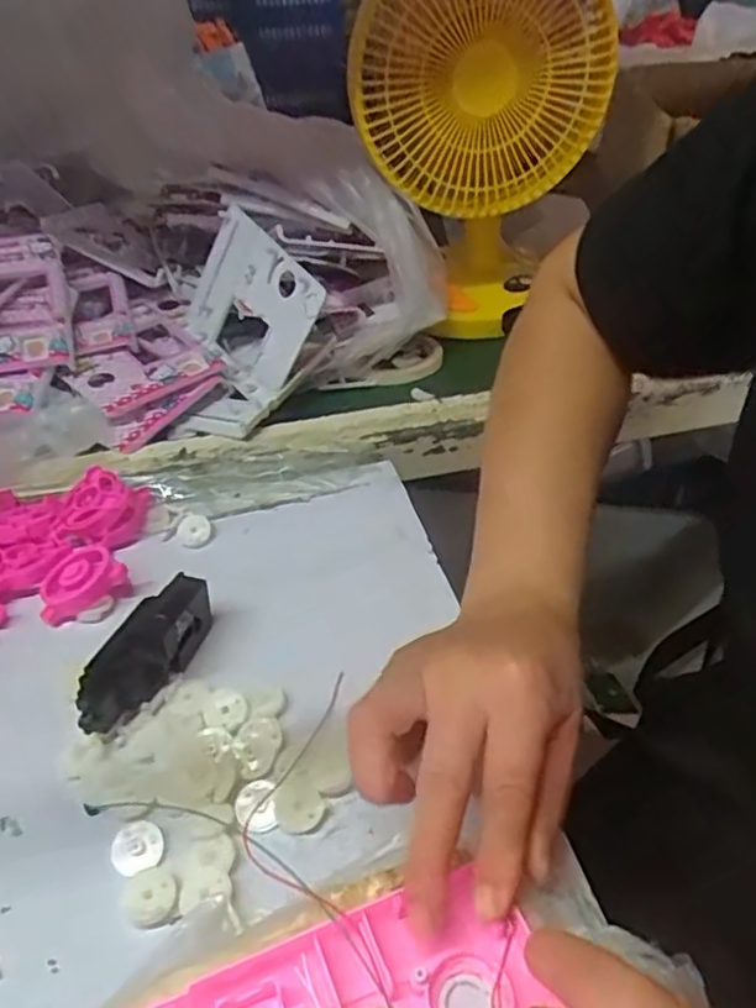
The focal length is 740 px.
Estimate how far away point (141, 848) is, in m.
0.334
